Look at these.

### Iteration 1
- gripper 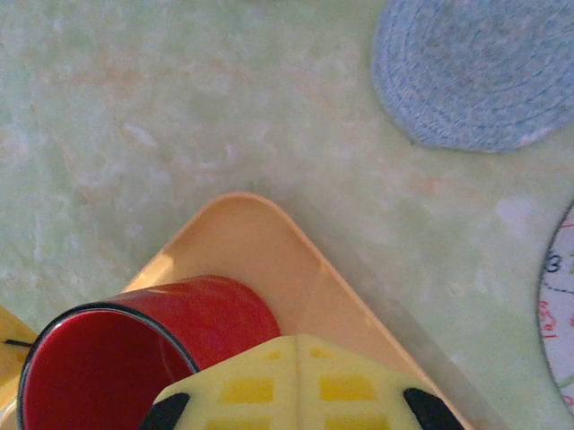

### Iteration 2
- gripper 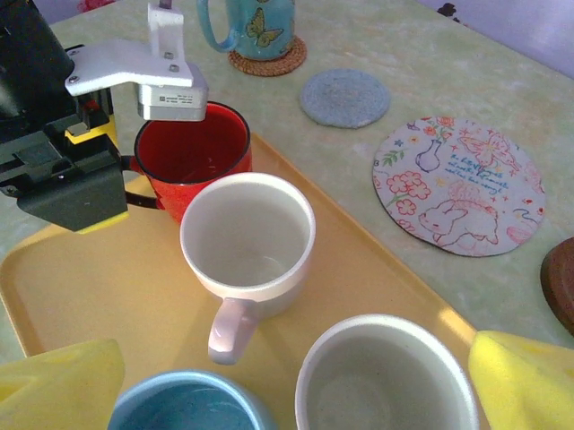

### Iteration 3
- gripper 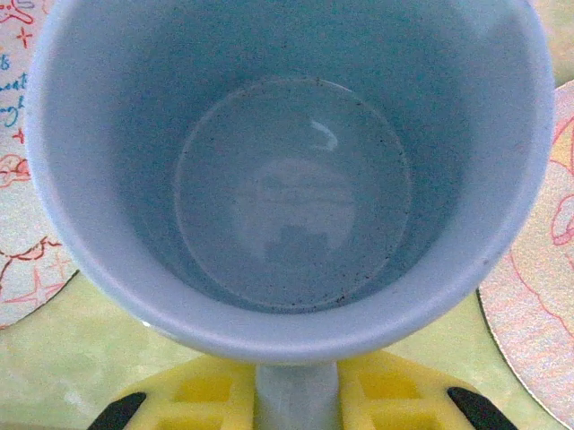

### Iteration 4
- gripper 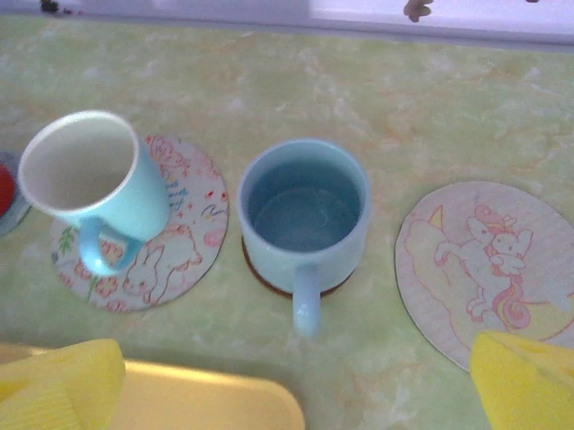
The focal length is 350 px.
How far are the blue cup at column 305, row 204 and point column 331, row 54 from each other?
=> ~208 mm
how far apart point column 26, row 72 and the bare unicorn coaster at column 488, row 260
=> ~548 mm
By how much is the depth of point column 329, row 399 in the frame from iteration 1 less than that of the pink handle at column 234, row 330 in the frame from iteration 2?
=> 129 mm
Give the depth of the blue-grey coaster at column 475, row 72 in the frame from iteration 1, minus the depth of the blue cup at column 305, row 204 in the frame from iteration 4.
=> -155 mm
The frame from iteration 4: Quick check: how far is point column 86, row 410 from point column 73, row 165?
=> ~246 mm
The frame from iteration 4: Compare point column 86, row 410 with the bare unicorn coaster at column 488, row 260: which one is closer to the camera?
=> Point column 86, row 410
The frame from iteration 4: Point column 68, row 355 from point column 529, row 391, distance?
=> ~102 mm
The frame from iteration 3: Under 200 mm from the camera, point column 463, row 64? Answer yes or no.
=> Yes
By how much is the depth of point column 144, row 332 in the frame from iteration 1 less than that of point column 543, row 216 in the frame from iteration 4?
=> 139 mm
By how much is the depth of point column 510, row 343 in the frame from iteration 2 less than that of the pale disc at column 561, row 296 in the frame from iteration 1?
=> 77 mm
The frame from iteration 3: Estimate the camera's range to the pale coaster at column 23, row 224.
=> ~149 mm
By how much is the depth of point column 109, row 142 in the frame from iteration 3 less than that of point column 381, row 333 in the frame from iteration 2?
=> 109 mm
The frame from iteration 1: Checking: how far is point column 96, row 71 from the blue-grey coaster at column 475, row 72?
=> ~233 mm
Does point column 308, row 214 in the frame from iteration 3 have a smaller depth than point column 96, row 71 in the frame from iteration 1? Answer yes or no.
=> Yes
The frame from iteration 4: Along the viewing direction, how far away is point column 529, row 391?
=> ~71 mm
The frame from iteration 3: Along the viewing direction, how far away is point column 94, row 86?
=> ~70 mm
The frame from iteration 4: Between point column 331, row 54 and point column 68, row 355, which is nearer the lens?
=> Point column 68, row 355
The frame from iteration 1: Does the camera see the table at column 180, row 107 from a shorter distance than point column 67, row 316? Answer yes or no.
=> No
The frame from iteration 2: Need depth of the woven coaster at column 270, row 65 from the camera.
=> ~457 mm
